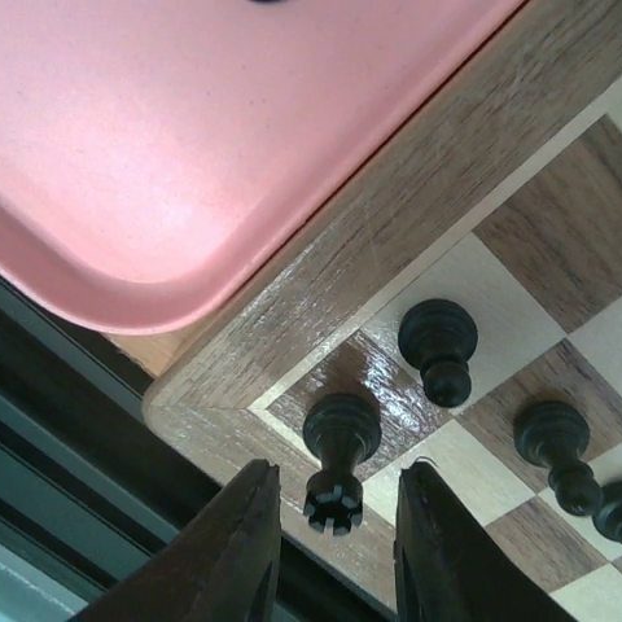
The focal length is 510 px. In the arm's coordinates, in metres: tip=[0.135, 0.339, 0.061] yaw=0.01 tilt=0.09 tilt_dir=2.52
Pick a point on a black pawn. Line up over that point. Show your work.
Black pawn: pixel (438, 333)
Spot straight below the gripper: (343, 490)
Error right in the picture: about 0.016 m
Error up in the picture: about 0.027 m
Picture right, in the arm's axes = (cos(yaw), sin(yaw)) = (cos(0.01), sin(0.01)) = (1.000, 0.010)
Picture up, in the arm's axes = (-sin(yaw), cos(yaw)) = (-0.010, 1.000)
Move = error right * picture right + error up * picture up = 0.016 * (1.000, 0.010) + 0.027 * (-0.010, 1.000) = (0.016, 0.027) m
New position = tip + move = (0.135, 0.339) + (0.016, 0.027) = (0.151, 0.366) m
Distance to move = sqrt(0.016^2 + 0.027^2) = 0.031 m
Lined up before moving (within 0.02 m)? 0.031 >= 0.02, so no
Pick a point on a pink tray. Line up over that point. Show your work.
Pink tray: pixel (125, 152)
Spot straight below the gripper: (343, 490)
Error right in the picture: about -0.054 m
Error up in the picture: about 0.057 m
Picture right, in the arm's axes = (cos(yaw), sin(yaw)) = (cos(0.01), sin(0.01)) = (1.000, 0.010)
Picture up, in the arm's axes = (-sin(yaw), cos(yaw)) = (-0.010, 1.000)
Move = error right * picture right + error up * picture up = -0.054 * (1.000, 0.010) + 0.057 * (-0.010, 1.000) = (-0.055, 0.056) m
New position = tip + move = (0.135, 0.339) + (-0.055, 0.056) = (0.080, 0.395) m
Distance to move = sqrt((-0.055)^2 + 0.056^2) = 0.078 m
Lined up before moving (within 0.02 m)? 0.078 >= 0.02, so no
